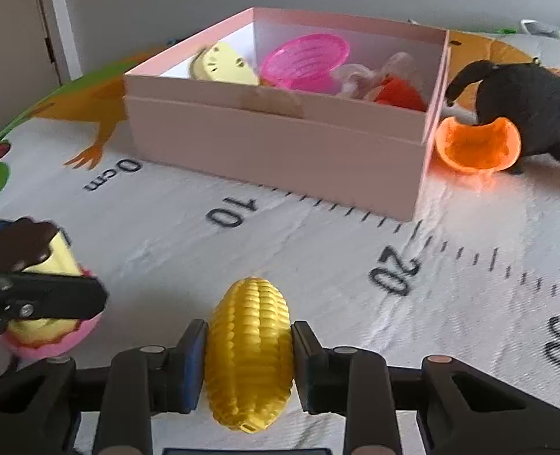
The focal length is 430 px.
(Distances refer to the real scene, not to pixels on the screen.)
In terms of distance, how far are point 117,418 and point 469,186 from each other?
0.263 meters

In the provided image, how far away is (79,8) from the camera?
1.291 metres

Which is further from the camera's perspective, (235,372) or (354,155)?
(354,155)

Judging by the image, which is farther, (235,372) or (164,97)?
(164,97)

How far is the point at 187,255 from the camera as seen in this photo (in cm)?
22.7

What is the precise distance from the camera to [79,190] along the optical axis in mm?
275

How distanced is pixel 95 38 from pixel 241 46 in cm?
129.3

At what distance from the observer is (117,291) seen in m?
0.208

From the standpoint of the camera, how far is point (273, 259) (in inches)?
8.71

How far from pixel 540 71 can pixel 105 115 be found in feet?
1.201

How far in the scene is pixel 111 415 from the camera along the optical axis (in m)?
0.063

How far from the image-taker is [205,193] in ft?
0.872

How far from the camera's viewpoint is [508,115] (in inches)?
10.33

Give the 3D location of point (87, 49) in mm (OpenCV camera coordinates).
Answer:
(-727, -688, 1410)

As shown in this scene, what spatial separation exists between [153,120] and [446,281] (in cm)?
21.0

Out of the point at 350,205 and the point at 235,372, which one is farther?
the point at 350,205

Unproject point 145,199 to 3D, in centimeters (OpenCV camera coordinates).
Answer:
(-8.6, -1.8, 26.4)
